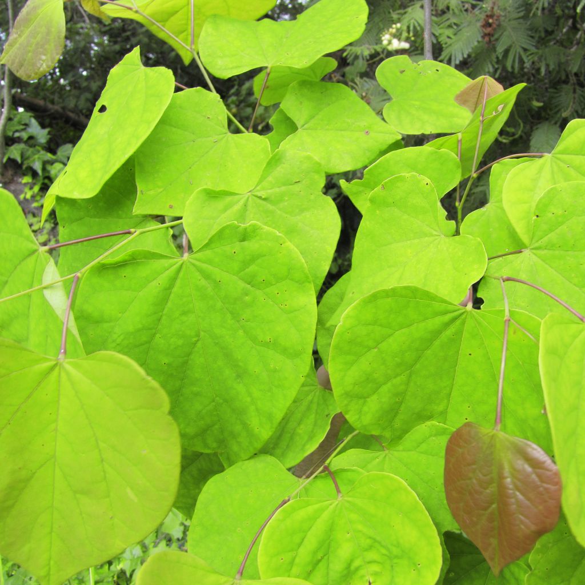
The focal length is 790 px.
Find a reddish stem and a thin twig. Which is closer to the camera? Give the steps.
Reddish stem: at (90, 239), depth ≈ 38.3 cm
Thin twig: at (503, 358), depth ≈ 31.5 cm
Compare the depths: 31.5 < 38.3
Answer: thin twig
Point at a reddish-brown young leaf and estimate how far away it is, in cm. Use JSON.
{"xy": [501, 491], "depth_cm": 29.1}
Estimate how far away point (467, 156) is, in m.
0.425
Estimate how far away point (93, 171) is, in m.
0.388
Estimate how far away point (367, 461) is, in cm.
37.9
